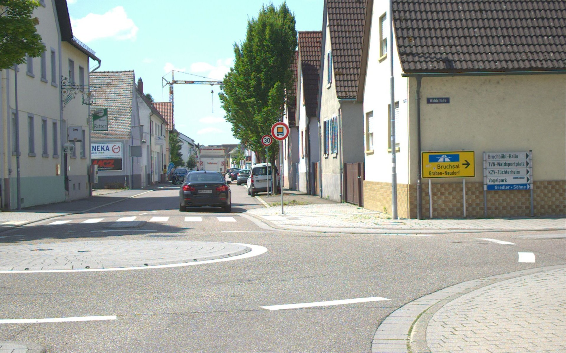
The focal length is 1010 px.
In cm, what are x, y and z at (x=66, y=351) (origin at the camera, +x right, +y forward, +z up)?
(-173, 814, -144)

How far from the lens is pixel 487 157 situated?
26.2 metres

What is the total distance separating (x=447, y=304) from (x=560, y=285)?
1831 mm

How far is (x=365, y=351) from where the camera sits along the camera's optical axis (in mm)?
8179

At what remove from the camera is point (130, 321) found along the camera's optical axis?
9681 millimetres

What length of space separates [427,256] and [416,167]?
10777mm

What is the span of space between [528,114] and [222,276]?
15.1 m

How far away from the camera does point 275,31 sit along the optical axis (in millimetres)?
52250

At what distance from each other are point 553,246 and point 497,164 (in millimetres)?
8693

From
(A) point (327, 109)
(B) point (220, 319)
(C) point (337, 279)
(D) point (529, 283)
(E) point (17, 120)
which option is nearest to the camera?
(B) point (220, 319)

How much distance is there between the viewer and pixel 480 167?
2594 centimetres

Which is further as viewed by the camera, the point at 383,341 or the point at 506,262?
the point at 506,262

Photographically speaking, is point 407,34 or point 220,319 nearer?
point 220,319

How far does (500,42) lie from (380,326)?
1819 cm

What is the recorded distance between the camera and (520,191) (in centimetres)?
2600

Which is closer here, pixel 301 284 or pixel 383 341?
pixel 383 341

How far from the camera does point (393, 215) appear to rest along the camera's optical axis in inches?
1054

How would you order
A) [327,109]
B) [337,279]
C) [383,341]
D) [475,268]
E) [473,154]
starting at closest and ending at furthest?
1. [383,341]
2. [337,279]
3. [475,268]
4. [473,154]
5. [327,109]

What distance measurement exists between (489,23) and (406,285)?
16.3m

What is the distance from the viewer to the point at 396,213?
96.1 ft

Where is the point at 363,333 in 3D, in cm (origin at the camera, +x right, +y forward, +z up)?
(74, 917, -145)

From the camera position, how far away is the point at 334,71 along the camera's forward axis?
45.4m

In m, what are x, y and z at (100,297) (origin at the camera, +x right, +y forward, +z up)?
(-2.03, 11.36, -1.40)
